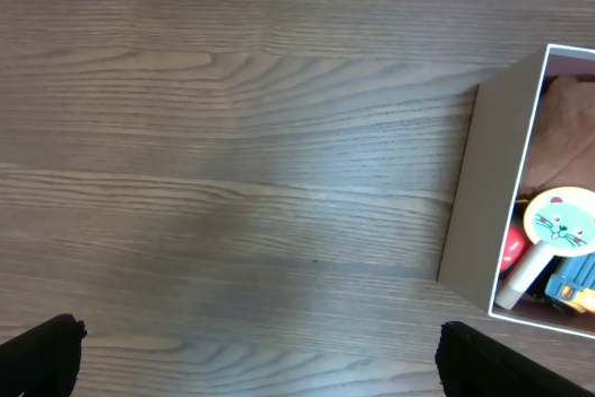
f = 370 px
How far does the TCP still need to travel forward to reach the level of the brown soft toy near (575, 145) (mm)? Number only.
Answer:
175
My fingers vs the brown soft toy near (575, 145): how far apart, left to right (mm)?
Answer:
right 219
After a 100 millimetres push forward along its pointing axis, is the end effector still shy of the small round cat-face keychain near (568, 214)? Reply YES or NO.
Answer:
YES
For alignment with the small round cat-face keychain near (568, 214), is a left correction of the hand required? Reply YES or NO.
Answer:
NO
